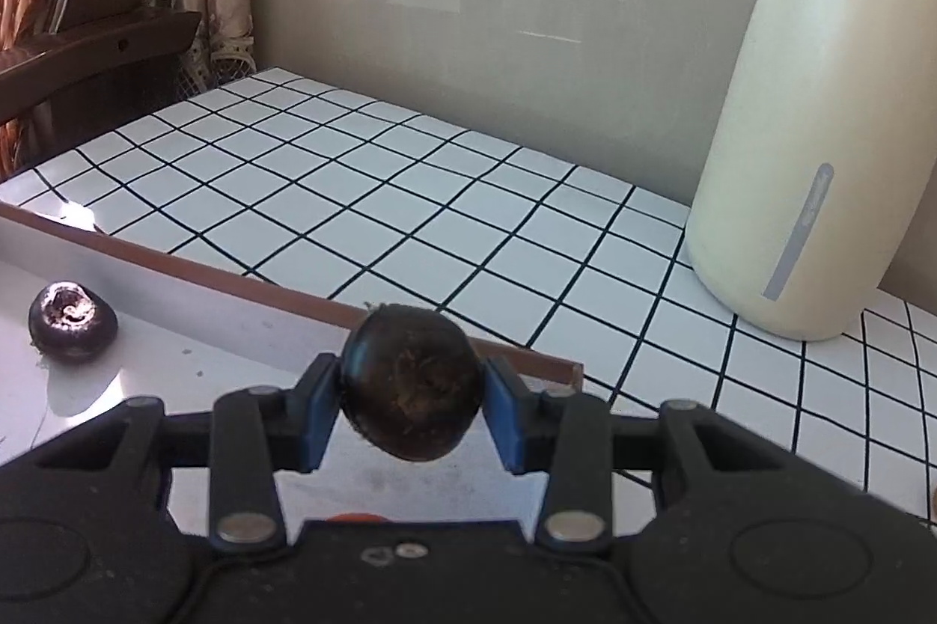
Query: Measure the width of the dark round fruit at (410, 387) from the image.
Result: 3.5 centimeters
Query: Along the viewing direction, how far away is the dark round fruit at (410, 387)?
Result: 12.1 centimeters
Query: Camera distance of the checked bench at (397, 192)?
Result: 35.9 centimeters
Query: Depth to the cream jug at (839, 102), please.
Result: 19.4 centimeters
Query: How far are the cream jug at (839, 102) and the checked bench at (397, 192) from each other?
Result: 26.4 centimeters
